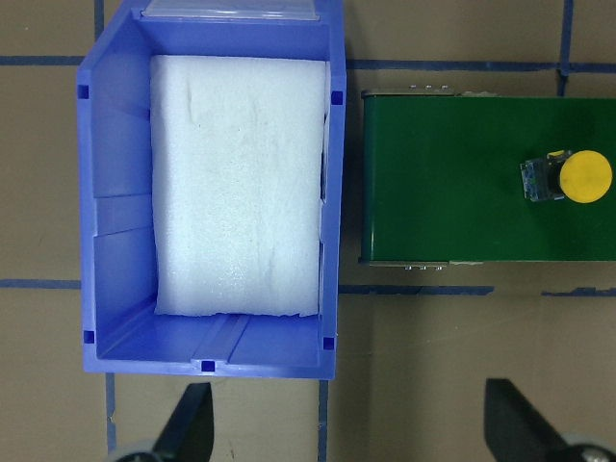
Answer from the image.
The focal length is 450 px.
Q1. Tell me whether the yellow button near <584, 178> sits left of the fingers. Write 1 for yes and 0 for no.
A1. 0

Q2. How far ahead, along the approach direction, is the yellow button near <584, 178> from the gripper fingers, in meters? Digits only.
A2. 0.179

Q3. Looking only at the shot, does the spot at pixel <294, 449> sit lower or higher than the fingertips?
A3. lower

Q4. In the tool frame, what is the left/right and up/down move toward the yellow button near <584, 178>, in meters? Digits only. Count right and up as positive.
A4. [0.188, 0.078]

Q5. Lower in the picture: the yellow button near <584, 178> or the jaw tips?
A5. the jaw tips

